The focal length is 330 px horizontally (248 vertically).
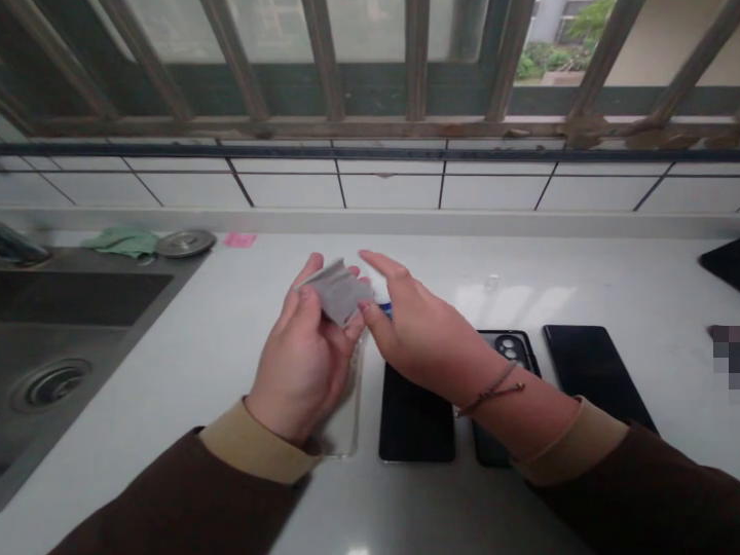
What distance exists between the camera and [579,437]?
21.4cm

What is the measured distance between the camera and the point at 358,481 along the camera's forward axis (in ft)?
0.957

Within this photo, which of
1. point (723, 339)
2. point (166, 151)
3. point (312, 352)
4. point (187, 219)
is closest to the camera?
point (312, 352)

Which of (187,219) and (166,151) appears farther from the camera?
(187,219)

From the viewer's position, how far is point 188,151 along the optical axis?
46.1cm

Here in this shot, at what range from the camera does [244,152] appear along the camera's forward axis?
0.451 metres

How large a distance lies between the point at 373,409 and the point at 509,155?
42.9cm

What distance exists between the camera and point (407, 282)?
27.5 centimetres

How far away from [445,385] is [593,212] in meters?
0.434

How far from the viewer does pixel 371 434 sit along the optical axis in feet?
1.049

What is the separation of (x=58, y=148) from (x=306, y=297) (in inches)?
19.47

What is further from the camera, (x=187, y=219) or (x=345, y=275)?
(x=187, y=219)

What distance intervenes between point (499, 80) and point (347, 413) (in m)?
0.507

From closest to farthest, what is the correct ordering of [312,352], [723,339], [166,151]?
[312,352] → [723,339] → [166,151]

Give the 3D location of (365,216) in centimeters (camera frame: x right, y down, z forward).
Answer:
(-0.6, -13.3, 52.9)

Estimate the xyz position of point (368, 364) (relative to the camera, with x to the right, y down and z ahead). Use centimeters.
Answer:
(0.0, 12.6, 37.0)

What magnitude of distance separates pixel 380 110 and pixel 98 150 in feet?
1.323

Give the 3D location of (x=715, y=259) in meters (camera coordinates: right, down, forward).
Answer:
(0.507, -0.036, 0.438)

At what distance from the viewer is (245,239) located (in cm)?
56.4

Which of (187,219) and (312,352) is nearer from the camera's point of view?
(312,352)

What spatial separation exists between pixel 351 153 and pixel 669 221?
1.623 ft

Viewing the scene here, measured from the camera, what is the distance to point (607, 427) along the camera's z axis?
0.219 meters

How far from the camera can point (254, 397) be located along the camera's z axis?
262mm
